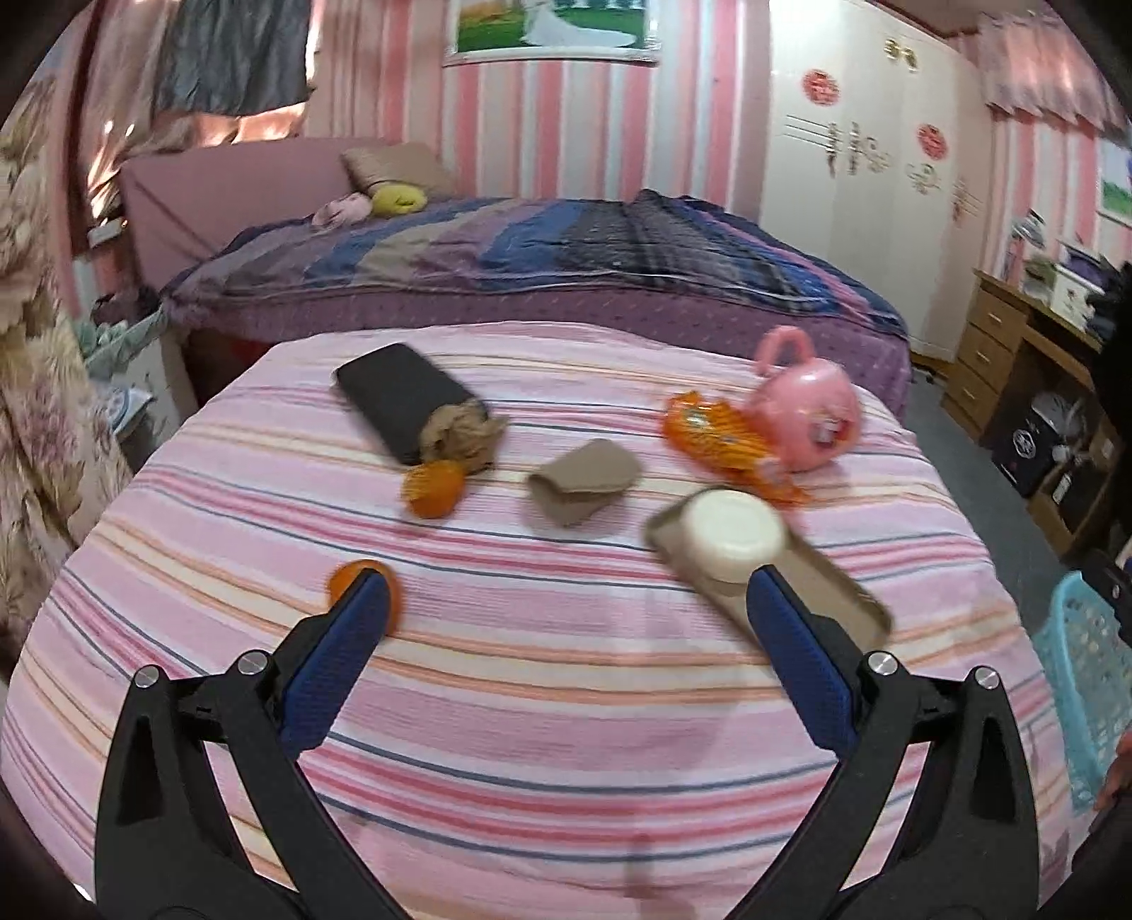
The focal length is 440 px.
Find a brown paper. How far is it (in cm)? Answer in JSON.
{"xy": [587, 477], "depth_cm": 24.1}
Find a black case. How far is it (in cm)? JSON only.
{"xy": [390, 384], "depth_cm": 33.3}
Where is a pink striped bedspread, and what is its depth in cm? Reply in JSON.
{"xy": [564, 739], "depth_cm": 14.7}
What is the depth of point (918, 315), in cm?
184.8
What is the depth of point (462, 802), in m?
0.121
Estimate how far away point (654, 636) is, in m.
0.187
